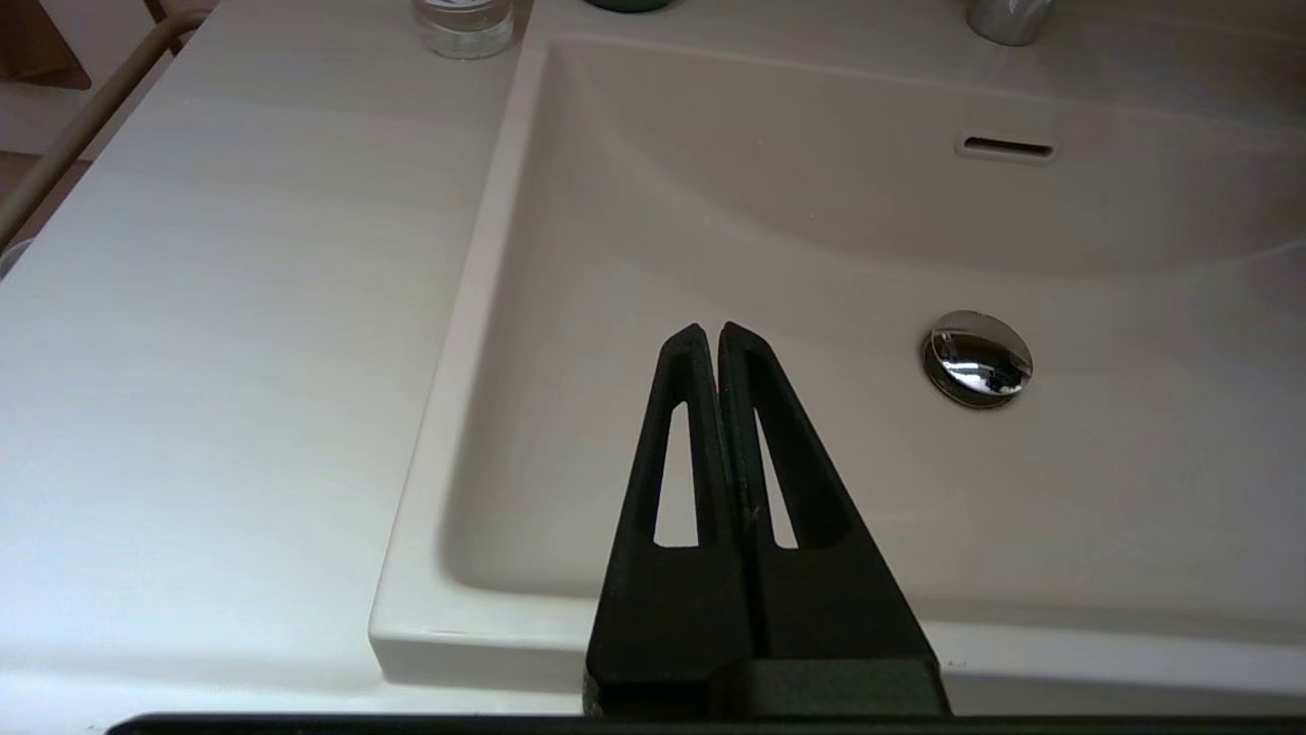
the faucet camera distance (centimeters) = 42.3
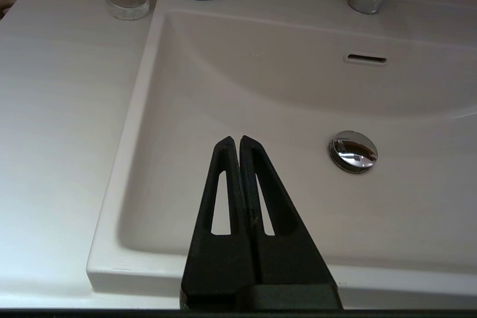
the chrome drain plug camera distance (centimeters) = 43.6
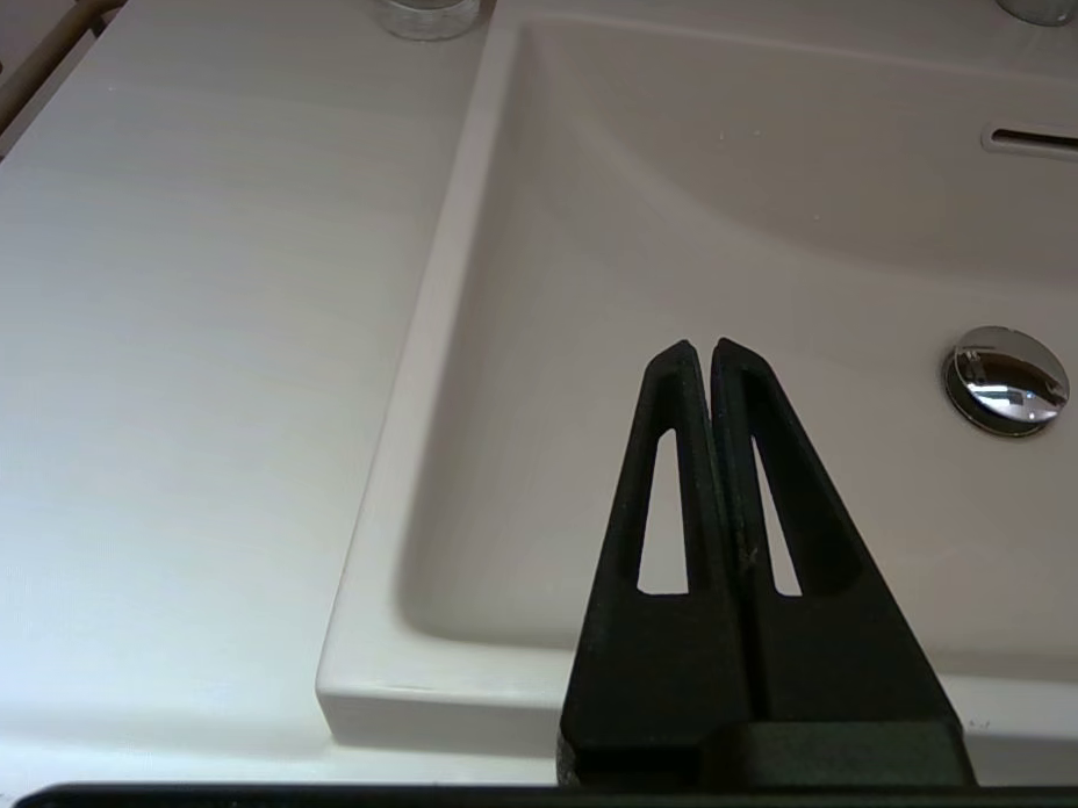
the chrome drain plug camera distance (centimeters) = 43.0
